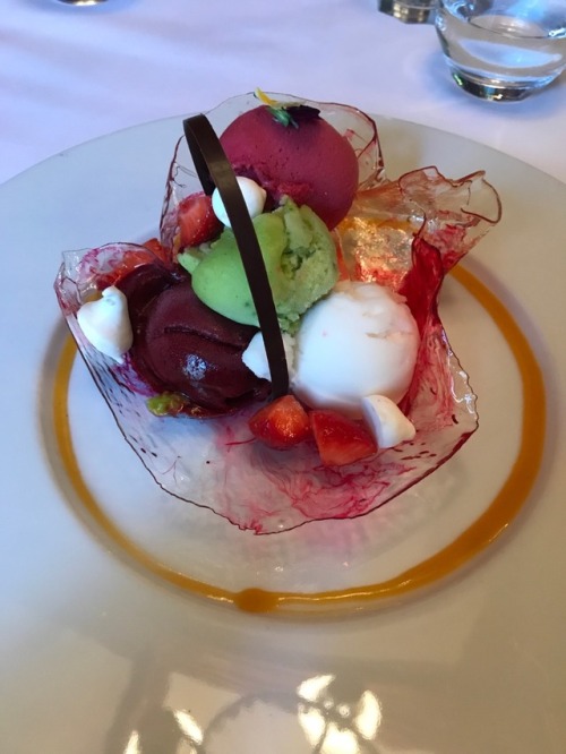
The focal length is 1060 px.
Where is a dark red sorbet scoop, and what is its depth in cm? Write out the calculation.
Pixel: (188, 343)
Edge pixels: (127, 275), (242, 405)
Size in pixels = √((242 − 127)² + (405 − 275)²) = 174 px
Real size ≈ 6.1 cm
Depth = focal length × real size ÷ size in pixels = 1060 × 6.1 ÷ 174 = 37.2 cm
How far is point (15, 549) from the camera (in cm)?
32.9
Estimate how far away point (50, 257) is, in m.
0.408
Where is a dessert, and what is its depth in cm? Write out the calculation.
Pixel: (317, 337)
Edge pixels: (140, 456), (483, 181)
Size in pixels = √((483 − 140)² + (456 − 181)²) = 440 px
Real size ≈ 15.1 cm
Depth = focal length × real size ÷ size in pixels = 1060 × 15.1 ÷ 440 = 36.4 cm
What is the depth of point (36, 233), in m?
0.415
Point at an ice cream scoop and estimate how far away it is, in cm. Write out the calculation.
Pixel: (283, 263)
Edge pixels: (193, 288), (335, 247)
Size in pixels = √((335 − 193)² + (288 − 247)²) = 148 px
Real size ≈ 5.0 cm
Depth = focal length × real size ÷ size in pixels = 1060 × 5.0 ÷ 148 = 35.8 cm
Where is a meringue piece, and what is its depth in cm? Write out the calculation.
Pixel: (108, 323)
Edge pixels: (102, 291), (114, 360)
Size in pixels = √((114 − 102)² + (360 − 291)²) = 70 px
Real size ≈ 2.4 cm
Depth = focal length × real size ÷ size in pixels = 1060 × 2.4 ÷ 70 = 36.3 cm
